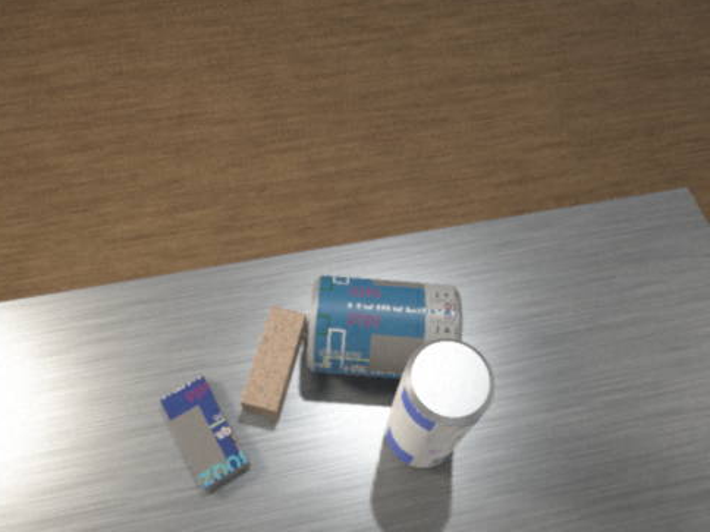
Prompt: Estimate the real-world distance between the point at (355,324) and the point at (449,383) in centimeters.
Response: 10.1

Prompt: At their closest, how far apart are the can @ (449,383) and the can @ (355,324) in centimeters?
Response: 0.5

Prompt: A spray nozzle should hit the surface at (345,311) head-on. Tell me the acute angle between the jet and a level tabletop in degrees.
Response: 83

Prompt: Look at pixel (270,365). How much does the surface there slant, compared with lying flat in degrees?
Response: 0

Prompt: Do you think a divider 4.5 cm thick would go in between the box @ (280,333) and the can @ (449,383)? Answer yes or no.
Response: Yes

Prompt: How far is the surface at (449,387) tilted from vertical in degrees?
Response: 90

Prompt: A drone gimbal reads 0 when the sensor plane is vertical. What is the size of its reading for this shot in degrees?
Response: 62

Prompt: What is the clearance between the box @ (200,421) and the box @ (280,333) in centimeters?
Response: 1.4

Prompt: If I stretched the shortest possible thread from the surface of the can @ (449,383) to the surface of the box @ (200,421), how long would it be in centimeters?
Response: 10.3

